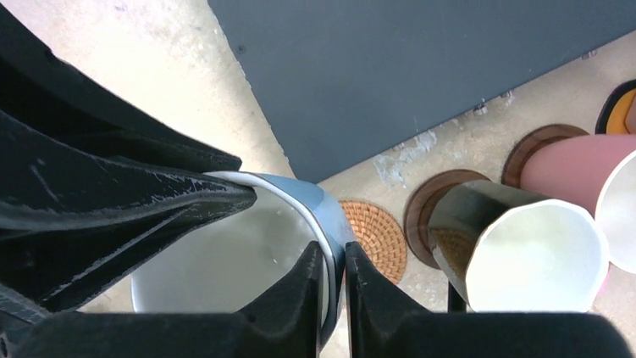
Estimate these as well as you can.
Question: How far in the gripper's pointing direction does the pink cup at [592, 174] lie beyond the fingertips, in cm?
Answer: 7.1

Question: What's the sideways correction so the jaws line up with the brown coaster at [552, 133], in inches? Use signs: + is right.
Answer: +7.0

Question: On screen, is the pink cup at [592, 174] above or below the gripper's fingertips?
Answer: above

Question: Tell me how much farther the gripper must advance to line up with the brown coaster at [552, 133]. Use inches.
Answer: 6.1

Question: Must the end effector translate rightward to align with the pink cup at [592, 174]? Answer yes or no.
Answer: yes

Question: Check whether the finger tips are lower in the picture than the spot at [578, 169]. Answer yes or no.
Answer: yes

